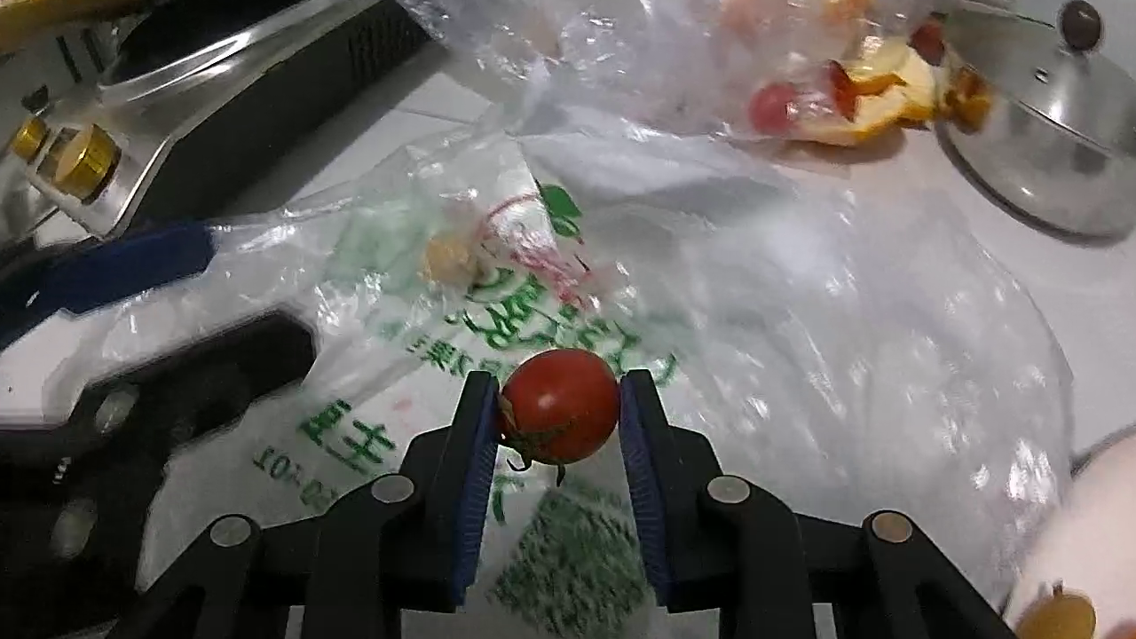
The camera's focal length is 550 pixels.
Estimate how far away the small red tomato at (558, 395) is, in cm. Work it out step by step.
Real size ≈ 2.6 cm
Endpoints: (558, 349), (558, 469)
Size in the image = 469 - 349 = 120 px
Distance from the camera = focal length · real size / size in the image = 550 · 2.6 / 120 = 11.9 cm
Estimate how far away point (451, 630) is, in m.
0.125
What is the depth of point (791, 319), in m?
0.180
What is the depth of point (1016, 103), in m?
0.180
